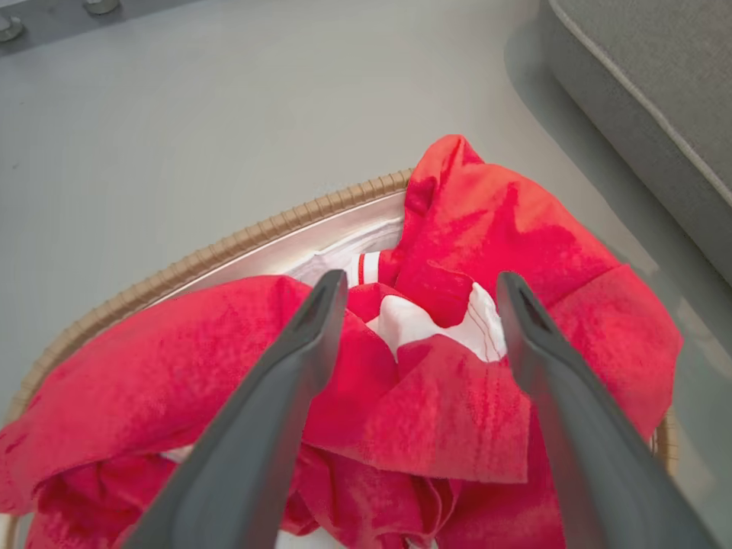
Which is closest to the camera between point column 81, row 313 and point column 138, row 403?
For point column 81, row 313 versus point column 138, row 403, closer to the camera is point column 138, row 403.

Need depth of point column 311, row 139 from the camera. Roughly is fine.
The distance from the camera to point column 311, row 139 is 40 cm.

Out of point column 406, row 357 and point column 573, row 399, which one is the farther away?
Of point column 406, row 357 and point column 573, row 399, the more distant from the viewpoint is point column 406, row 357.

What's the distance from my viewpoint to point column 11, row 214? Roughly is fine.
Measured from the camera, point column 11, row 214 is 35 cm away.

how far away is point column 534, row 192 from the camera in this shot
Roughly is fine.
From where the picture was taken, point column 534, row 192 is about 22 cm away.

